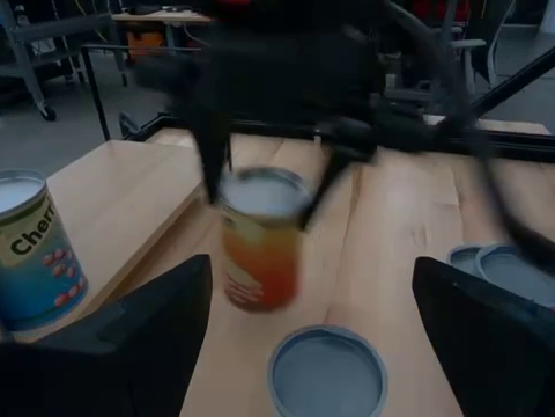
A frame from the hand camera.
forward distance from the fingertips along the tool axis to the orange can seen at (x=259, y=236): 14 cm
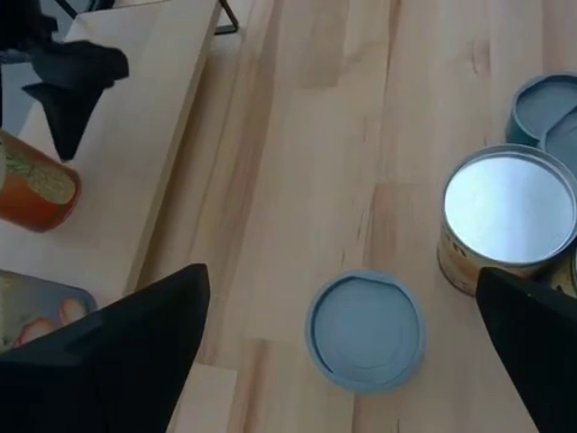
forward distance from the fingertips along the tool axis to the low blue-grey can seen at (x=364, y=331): 9 cm
